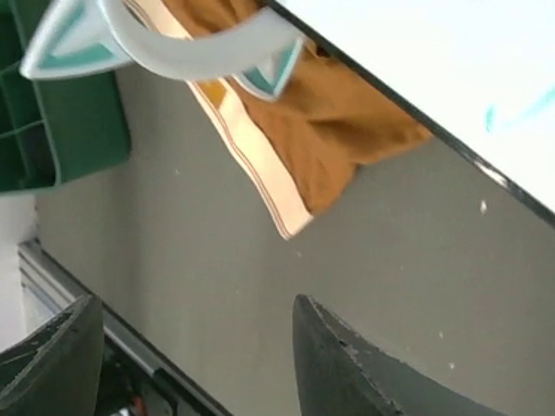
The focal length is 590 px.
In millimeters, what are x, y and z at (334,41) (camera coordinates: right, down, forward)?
(29, -86, 309)

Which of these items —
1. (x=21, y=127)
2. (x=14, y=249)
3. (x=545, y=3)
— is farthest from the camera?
(x=14, y=249)

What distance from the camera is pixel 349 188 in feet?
1.269

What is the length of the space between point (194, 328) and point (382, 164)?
0.291 metres

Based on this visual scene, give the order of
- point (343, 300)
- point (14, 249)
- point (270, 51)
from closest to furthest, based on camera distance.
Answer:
1. point (270, 51)
2. point (343, 300)
3. point (14, 249)

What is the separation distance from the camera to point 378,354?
0.106 m

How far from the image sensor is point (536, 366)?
1.087ft

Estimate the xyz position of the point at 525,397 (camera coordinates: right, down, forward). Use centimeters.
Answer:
(13.9, 10.7, 34.1)

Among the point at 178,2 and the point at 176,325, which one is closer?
the point at 178,2

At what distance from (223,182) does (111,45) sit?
0.226m

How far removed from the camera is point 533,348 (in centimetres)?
32.9

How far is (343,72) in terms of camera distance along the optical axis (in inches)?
13.12

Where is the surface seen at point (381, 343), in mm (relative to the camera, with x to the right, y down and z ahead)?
(70, 93, 405)

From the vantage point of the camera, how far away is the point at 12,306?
3.001 feet

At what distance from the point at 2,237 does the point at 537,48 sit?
0.818 meters

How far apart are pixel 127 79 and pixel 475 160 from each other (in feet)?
1.170

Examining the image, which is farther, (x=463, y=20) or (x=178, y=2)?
(x=178, y=2)

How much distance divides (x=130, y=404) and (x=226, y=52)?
515 mm

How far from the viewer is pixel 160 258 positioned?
579 mm

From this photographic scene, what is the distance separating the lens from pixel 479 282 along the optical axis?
0.340 m

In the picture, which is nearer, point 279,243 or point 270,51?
point 270,51

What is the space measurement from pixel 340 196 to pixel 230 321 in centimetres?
19.0

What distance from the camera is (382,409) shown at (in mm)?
80
